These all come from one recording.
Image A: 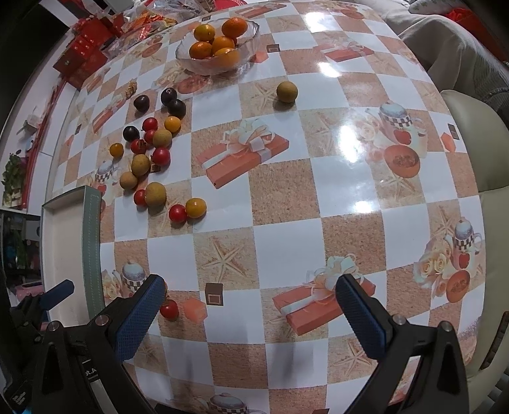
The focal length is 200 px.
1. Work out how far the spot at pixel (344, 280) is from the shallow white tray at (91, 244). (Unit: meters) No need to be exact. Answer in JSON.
{"result_m": 0.31}
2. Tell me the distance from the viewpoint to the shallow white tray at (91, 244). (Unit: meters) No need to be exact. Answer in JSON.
{"result_m": 0.22}
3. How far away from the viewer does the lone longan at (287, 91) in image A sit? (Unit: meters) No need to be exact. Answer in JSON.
{"result_m": 0.20}
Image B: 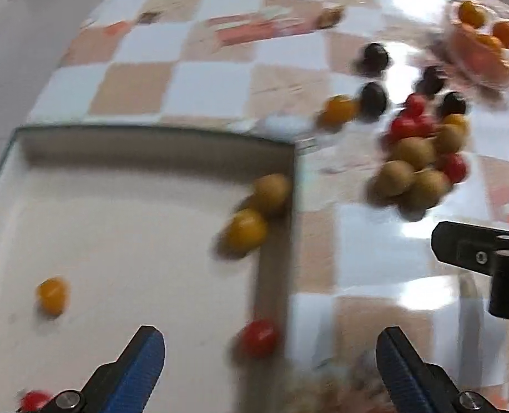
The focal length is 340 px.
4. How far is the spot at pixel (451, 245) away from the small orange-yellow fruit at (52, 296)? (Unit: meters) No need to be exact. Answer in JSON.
{"result_m": 0.21}
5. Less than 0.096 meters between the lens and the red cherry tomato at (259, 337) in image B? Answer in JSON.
{"result": false}
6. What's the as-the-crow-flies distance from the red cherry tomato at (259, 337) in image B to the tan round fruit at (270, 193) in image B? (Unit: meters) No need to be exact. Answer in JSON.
{"result_m": 0.08}
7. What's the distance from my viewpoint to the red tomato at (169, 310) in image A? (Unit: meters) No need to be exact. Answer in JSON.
{"result_m": 0.19}
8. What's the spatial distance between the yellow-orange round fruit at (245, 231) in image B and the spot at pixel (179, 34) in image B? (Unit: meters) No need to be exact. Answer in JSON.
{"result_m": 0.22}
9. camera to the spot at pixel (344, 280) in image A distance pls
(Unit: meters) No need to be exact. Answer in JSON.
{"result_m": 0.10}
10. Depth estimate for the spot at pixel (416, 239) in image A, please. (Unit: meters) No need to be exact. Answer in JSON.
{"result_m": 0.17}
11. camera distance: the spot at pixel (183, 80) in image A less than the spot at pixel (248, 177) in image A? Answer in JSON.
{"result": false}
